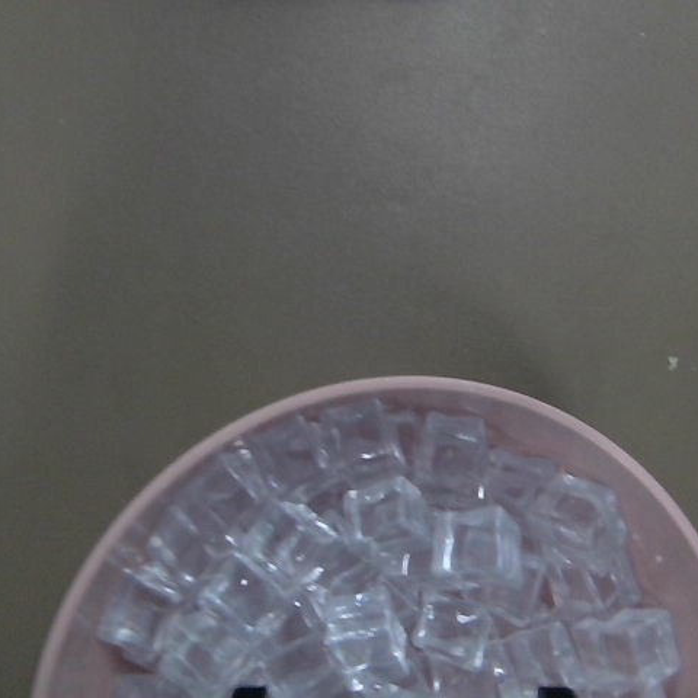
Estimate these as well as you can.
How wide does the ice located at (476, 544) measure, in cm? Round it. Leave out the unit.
3

